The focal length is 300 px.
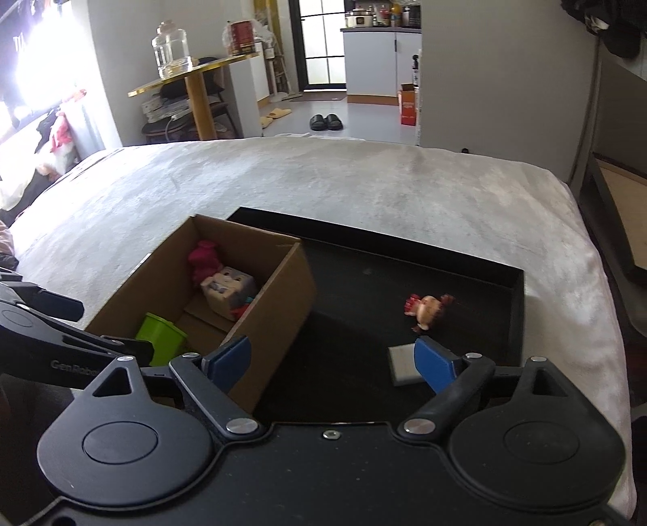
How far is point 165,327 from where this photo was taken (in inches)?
9.81

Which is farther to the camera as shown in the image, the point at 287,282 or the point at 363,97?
the point at 363,97

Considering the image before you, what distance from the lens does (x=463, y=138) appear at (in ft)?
4.355

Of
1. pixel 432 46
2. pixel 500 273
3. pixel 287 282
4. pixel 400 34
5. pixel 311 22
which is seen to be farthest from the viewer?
pixel 311 22

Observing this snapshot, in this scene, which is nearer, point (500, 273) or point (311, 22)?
point (500, 273)

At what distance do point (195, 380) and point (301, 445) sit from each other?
3.8 cm

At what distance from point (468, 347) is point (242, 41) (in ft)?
3.811

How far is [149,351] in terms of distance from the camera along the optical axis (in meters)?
0.168

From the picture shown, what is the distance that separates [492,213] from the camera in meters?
0.428

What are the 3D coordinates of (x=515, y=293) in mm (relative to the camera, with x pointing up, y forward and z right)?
(-31, 296, 209)

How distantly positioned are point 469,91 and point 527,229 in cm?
113.5

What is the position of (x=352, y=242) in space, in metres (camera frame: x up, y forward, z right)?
(0.030, 0.378, 0.026)

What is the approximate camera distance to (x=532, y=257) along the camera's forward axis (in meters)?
0.353

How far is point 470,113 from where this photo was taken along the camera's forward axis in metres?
1.223

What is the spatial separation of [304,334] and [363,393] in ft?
0.287

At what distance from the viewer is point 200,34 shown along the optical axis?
1.249 metres

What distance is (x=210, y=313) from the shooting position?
314 millimetres

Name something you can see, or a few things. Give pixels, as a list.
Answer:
- yellow-topped table [194,74]
- glass jar [169,49]
